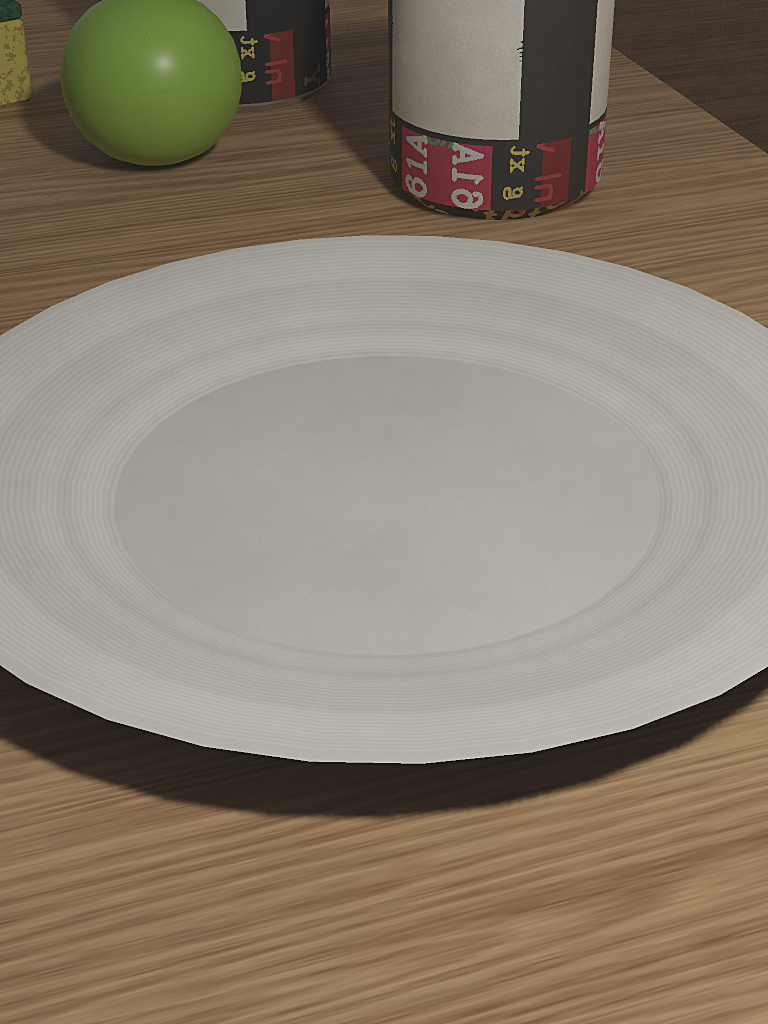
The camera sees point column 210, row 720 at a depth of 30.5 centimetres.
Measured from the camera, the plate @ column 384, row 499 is 39.2 centimetres away.
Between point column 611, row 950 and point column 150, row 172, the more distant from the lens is point column 150, row 172.
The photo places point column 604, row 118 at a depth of 54.3 centimetres.
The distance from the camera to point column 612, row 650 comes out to 33.2 centimetres.
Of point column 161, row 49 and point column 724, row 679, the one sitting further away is point column 161, row 49.
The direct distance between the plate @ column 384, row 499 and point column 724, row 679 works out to 11.0 centimetres.
